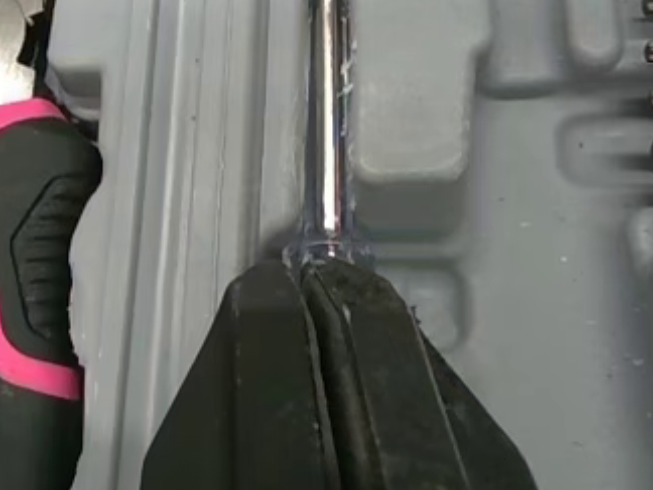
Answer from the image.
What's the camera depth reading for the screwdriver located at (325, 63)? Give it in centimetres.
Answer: 11.6 centimetres.
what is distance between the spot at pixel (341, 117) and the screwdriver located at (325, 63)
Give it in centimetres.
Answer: 0.9 centimetres.
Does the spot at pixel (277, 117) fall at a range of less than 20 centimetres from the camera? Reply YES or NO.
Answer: YES.
